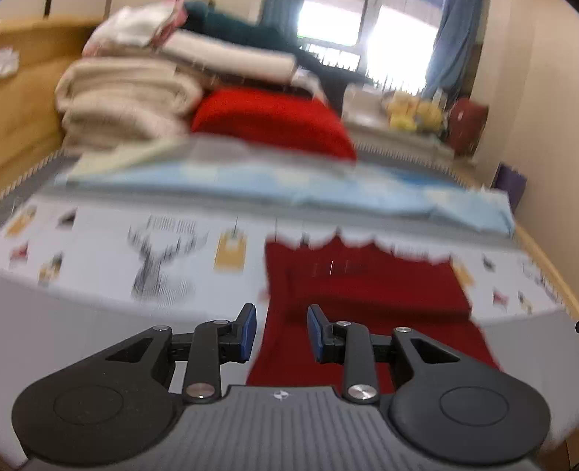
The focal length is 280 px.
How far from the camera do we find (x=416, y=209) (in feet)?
2.76

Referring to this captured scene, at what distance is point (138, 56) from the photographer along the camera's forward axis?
694mm

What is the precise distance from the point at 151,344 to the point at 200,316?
14.36 inches

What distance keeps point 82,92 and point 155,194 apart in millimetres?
587

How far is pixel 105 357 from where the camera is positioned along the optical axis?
65mm

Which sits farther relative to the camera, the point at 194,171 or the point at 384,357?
the point at 194,171

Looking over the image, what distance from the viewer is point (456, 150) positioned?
136.9 centimetres

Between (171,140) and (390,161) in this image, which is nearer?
(171,140)

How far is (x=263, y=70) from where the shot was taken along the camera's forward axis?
2.625ft

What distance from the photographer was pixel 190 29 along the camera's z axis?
2.522 ft

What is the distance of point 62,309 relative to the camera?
34.6 cm

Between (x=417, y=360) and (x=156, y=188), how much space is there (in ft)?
2.56

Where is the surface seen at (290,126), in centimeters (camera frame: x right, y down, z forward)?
(0.3, -33.7, 81.0)

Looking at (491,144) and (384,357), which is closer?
(384,357)

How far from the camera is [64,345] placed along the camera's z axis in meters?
0.30

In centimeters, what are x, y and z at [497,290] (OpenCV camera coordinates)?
(59.1, 14.9, 60.6)

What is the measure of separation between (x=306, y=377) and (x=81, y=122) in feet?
3.51

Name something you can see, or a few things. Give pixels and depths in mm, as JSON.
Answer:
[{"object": "printed sheet", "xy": [105, 255], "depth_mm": 475}, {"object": "dark red garment", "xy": [368, 292], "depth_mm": 496}]
